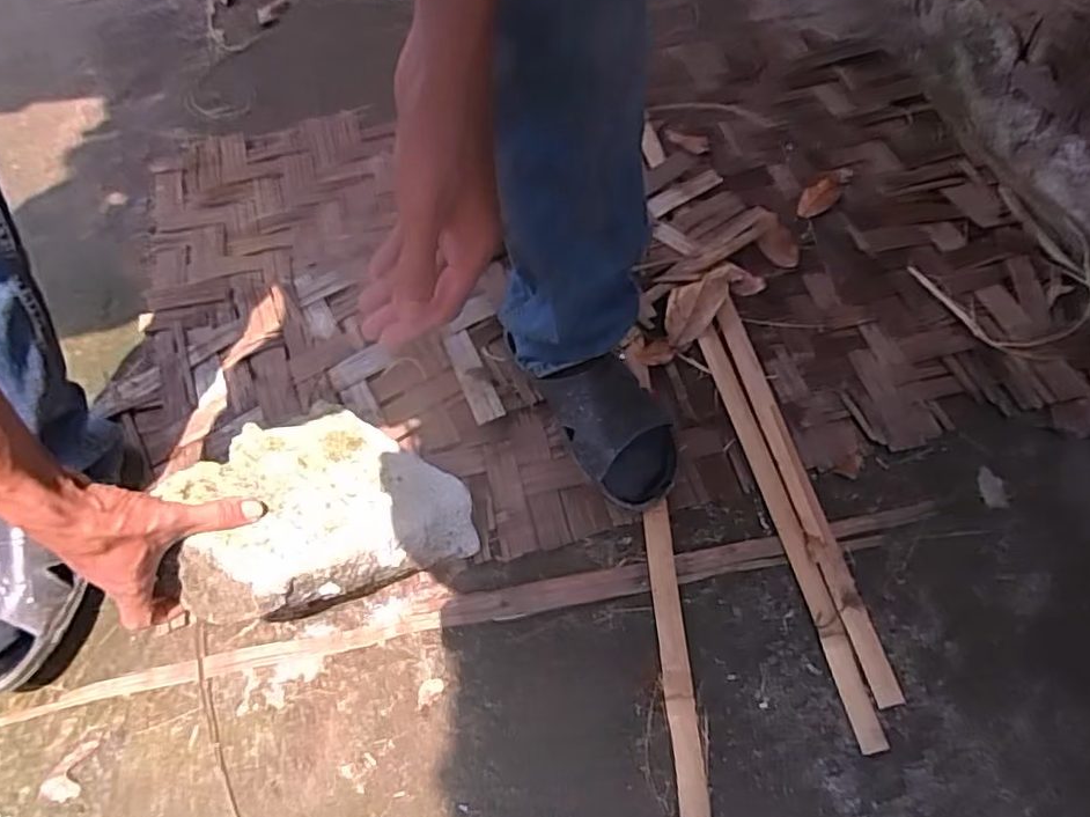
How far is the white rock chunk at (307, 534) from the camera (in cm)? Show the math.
Edge pixels: (175, 565), (469, 491)
Actual span ≈ 25.8 cm
Span in pixels = √((469 − 175)² + (565 − 491)²) = 303 px
Focal length ≈ 690 px
Depth = focal length × actual span ÷ span in pixels = 690 × 25.8 ÷ 303 = 58.8 cm
